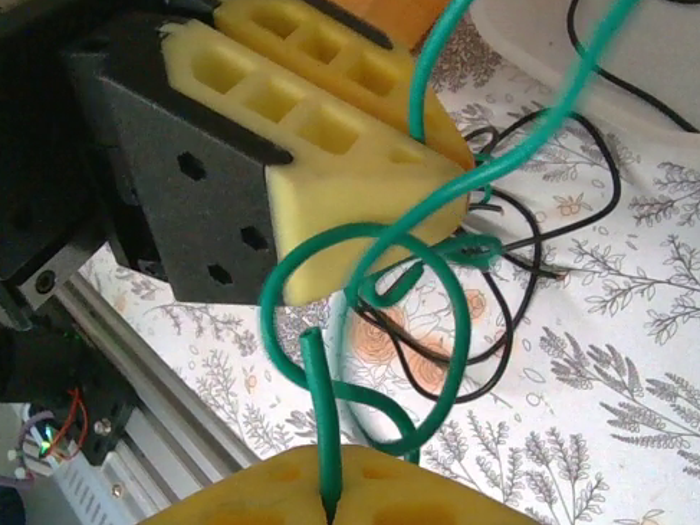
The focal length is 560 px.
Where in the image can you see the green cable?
(318, 404)

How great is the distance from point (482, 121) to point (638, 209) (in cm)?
9.6

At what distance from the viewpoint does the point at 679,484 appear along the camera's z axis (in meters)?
0.234

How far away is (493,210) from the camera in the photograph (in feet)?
0.981

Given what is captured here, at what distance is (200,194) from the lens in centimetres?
10.3

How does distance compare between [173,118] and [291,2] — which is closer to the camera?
[173,118]

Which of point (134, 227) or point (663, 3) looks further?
point (663, 3)

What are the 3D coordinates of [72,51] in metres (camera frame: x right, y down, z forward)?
(-0.050, -0.038, 0.099)

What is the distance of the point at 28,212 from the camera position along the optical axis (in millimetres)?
112

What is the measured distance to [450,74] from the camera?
0.332m

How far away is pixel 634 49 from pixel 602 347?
14.4cm

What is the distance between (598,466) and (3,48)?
0.264 metres

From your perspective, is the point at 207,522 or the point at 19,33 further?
the point at 19,33

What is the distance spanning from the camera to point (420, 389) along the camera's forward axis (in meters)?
0.304

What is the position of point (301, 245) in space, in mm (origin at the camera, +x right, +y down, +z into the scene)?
(-9, -3, 99)

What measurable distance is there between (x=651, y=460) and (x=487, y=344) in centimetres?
8.6

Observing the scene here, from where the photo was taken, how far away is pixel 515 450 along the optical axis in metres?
0.272

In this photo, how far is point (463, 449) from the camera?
28.6cm
